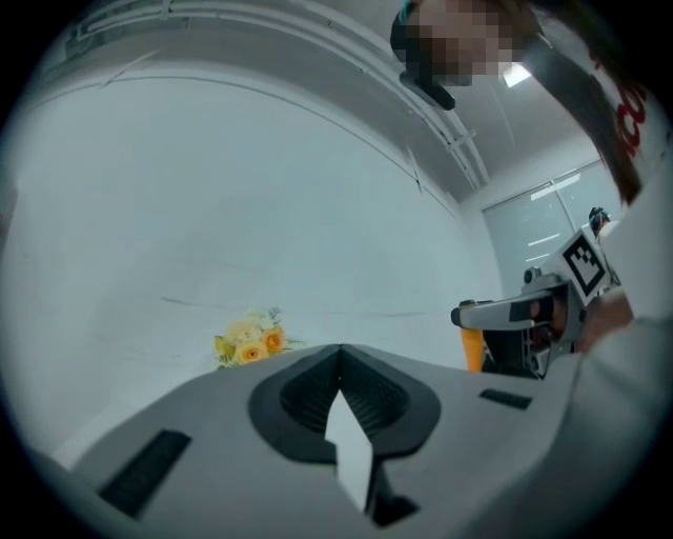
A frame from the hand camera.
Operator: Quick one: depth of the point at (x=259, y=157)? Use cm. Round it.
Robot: From the lens, the point at (x=259, y=157) is about 46 centimeters away.
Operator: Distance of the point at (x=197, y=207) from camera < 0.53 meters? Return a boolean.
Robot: True
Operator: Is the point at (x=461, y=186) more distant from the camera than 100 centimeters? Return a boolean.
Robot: True
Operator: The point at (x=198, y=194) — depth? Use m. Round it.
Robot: The point at (x=198, y=194) appears at a camera distance of 0.33 meters.
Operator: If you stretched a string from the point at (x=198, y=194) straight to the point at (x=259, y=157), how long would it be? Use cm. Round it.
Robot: The vector from the point at (x=198, y=194) to the point at (x=259, y=157) has a length of 25 centimeters.
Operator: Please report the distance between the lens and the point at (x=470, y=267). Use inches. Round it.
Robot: The point at (x=470, y=267) has a depth from the camera of 57 inches.
